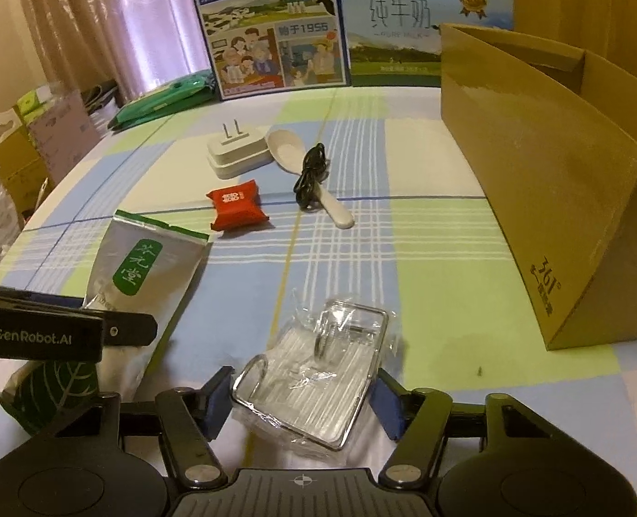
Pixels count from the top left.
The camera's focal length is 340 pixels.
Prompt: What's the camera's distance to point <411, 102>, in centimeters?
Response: 44.8 centimeters.

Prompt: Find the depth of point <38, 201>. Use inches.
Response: 33.9 inches.

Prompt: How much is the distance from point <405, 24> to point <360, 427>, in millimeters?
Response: 536 millimeters.

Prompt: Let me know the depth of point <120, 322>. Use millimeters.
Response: 148 millimeters.

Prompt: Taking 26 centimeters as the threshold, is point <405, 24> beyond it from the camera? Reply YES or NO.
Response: YES.

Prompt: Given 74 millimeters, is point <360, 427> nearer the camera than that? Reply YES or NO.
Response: NO.

